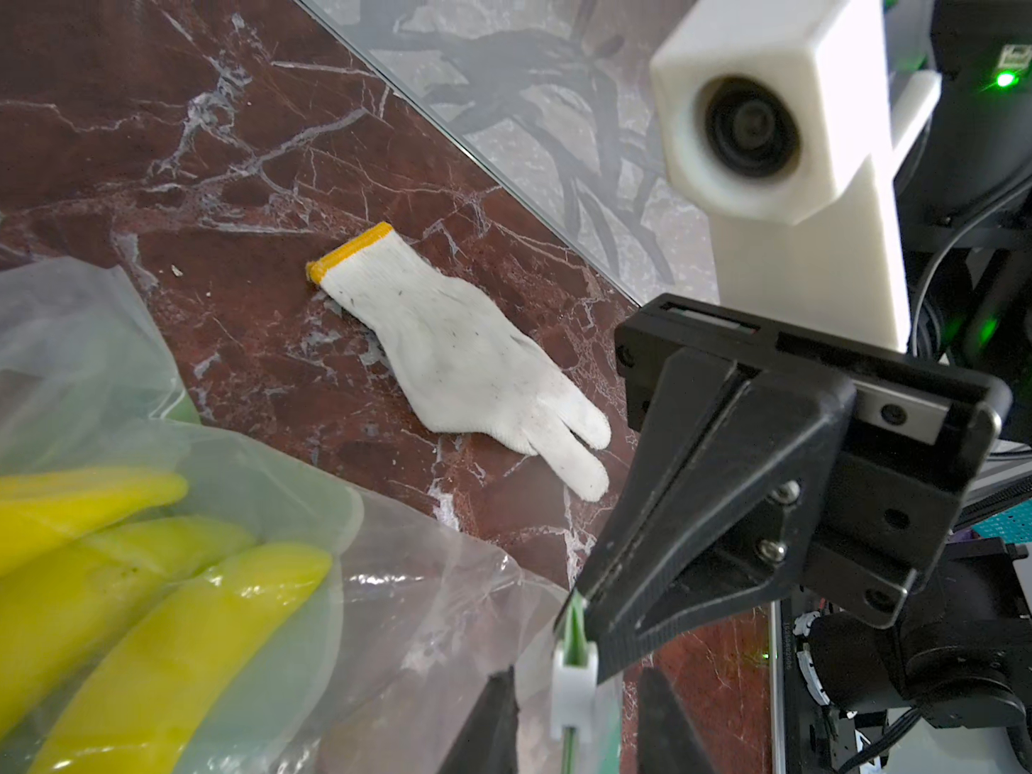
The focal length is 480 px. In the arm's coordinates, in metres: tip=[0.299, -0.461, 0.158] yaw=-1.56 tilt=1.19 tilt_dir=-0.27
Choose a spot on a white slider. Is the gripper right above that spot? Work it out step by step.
White slider: at (574, 684)
Where the gripper would land: (375, 746)
Offset right in the image: about -0.002 m
Offset up in the image: about 0.001 m
Image right, in the arm's axes = (cos(yaw), sin(yaw)) = (cos(-1.56), sin(-1.56)) = (0.011, -1.000)
Image up, in the arm's axes = (-sin(yaw), cos(yaw)) = (1.000, 0.011)
Move = offset right * image right + offset up * image up = -0.002 * (0.011, -1.000) + 0.001 * (1.000, 0.011) = (0.001, 0.002) m
Goal = tip + move = (0.299, -0.461) + (0.001, 0.002) = (0.300, -0.459) m
Distance to move = sqrt(0.001^2 + 0.002^2) = 0.002 m
Lined up (within 0.02 m)? 0.002 < 0.02, so yes
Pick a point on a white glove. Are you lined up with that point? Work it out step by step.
White glove: at (475, 369)
Where the gripper would land: (375, 746)
Offset right in the image: about 0.010 m
Offset up in the image: about 0.182 m
Image right, in the arm's axes = (cos(yaw), sin(yaw)) = (cos(-1.56), sin(-1.56)) = (0.011, -1.000)
Image up, in the arm's axes = (-sin(yaw), cos(yaw)) = (1.000, 0.011)
Move = offset right * image right + offset up * image up = 0.010 * (0.011, -1.000) + 0.182 * (1.000, 0.011) = (0.182, -0.008) m
Goal = tip + move = (0.299, -0.461) + (0.182, -0.008) = (0.481, -0.469) m
Distance to move = sqrt(0.182^2 + (-0.008)^2) = 0.182 m
Lined up (within 0.02 m)? 0.182 >= 0.02, so no
